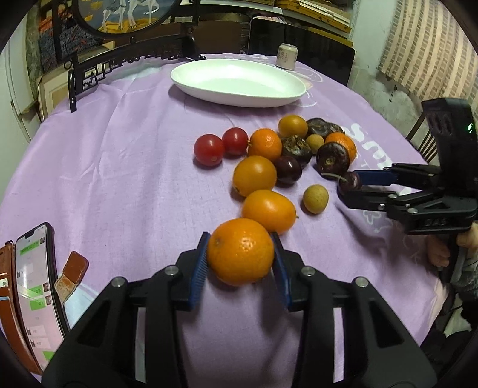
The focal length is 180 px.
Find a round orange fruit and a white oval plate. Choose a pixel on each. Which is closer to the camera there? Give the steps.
Round orange fruit: pixel (241, 245), depth ≈ 9.1 cm
White oval plate: pixel (236, 82), depth ≈ 33.1 cm
Compare the depths: 9.1 < 33.1
Answer: round orange fruit
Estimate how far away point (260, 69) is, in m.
0.369
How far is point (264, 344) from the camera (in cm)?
8.6
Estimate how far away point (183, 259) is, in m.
0.089
